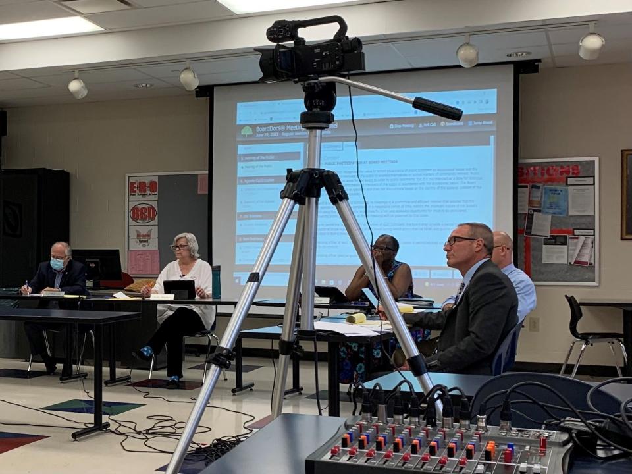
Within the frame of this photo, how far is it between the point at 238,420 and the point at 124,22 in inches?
137

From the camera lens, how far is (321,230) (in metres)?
6.51

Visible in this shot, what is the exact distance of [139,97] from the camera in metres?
7.59

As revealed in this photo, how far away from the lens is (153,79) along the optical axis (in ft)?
22.2

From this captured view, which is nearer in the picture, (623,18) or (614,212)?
(623,18)

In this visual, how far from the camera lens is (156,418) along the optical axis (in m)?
4.18

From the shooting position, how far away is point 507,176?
233 inches

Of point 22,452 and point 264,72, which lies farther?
point 22,452

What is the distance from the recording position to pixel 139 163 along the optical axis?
760 centimetres

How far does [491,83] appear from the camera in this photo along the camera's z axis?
600 centimetres

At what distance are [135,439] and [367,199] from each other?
3400 mm

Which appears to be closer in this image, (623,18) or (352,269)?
(623,18)

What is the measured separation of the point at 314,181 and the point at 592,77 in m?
5.10

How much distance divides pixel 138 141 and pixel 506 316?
579 cm

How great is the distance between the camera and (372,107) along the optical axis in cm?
643

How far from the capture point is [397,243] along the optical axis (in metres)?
5.32

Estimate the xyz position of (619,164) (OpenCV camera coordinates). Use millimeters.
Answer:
(2637, -626, 5926)

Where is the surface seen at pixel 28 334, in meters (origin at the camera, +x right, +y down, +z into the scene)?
(-2.47, 0.84, 5.88)

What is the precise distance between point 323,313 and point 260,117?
7.03 feet

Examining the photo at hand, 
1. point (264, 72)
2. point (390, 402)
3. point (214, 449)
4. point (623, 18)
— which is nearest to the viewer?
point (390, 402)

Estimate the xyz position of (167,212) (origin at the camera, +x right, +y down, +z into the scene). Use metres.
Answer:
(-1.61, -0.27, 7.41)

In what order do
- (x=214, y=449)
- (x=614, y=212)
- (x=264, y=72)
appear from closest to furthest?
(x=264, y=72) → (x=214, y=449) → (x=614, y=212)

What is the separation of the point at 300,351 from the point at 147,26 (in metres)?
4.67
